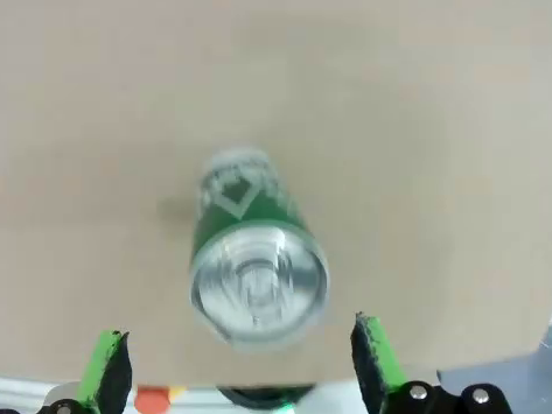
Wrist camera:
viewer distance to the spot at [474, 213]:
12.3 in
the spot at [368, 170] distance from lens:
11.3 in
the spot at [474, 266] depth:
13.0 in
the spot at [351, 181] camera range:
11.3 in
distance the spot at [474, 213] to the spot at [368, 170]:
4.1 in
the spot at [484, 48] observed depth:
10.5 in
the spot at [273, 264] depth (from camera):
5.9 in
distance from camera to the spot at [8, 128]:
9.3 in
